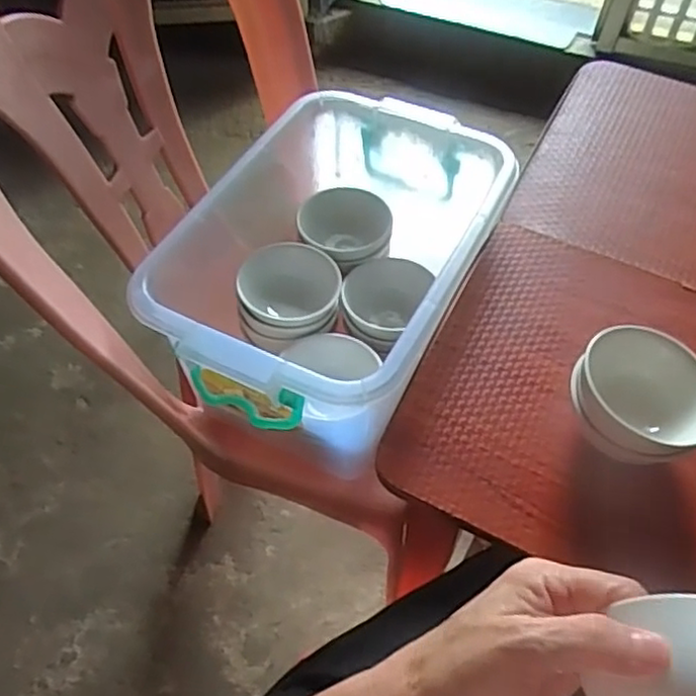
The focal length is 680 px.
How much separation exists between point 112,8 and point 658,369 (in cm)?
51.4

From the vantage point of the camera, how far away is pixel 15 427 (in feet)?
3.631

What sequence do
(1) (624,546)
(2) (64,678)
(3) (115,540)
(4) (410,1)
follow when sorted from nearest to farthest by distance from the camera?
(1) (624,546) < (2) (64,678) < (3) (115,540) < (4) (410,1)

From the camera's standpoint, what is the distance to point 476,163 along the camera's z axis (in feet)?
2.119

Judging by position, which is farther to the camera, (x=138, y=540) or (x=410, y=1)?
(x=410, y=1)

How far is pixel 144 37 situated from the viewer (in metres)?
0.592

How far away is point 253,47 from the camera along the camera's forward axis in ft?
2.187

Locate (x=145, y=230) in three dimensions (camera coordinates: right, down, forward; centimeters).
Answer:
(-19.7, -11.5, 65.9)

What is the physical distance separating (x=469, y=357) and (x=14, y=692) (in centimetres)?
77.5

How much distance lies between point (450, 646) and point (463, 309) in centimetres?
34.3

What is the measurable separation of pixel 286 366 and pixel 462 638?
0.244 metres

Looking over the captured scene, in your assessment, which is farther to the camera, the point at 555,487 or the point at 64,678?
the point at 64,678

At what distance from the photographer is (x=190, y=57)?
1.327 meters

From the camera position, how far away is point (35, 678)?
2.966 feet

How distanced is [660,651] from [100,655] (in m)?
0.864

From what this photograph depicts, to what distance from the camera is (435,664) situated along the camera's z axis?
28.6 cm

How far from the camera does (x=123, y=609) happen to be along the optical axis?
962 millimetres

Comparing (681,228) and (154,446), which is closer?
(681,228)

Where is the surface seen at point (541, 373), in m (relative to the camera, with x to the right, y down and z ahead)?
(0.159, 0.021, 0.555)

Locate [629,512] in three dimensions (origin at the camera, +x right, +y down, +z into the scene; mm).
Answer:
(202, 118, 482)

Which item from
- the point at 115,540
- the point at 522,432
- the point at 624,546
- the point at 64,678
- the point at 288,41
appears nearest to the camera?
the point at 624,546

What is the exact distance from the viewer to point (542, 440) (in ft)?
1.713

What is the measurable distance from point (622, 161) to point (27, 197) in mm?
1031
